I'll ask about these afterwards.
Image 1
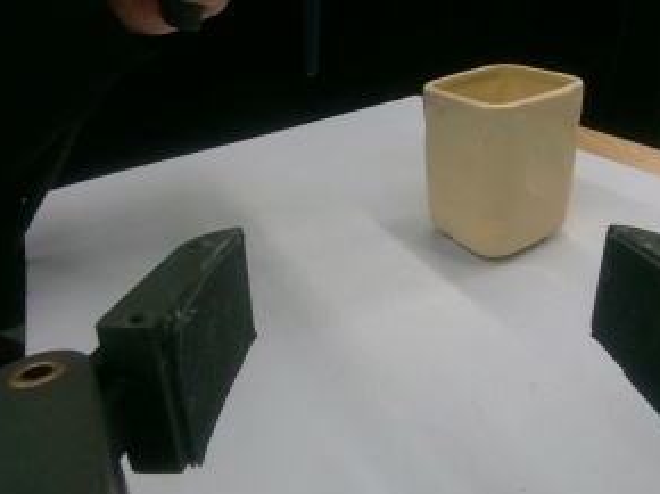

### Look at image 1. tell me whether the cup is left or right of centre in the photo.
right

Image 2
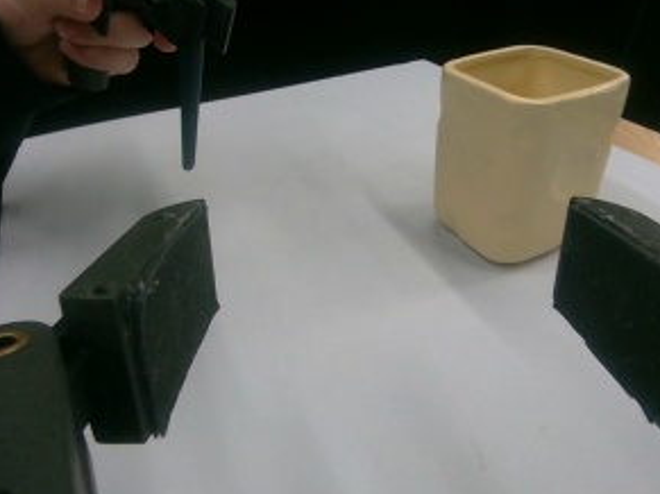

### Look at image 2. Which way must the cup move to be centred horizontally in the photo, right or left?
left

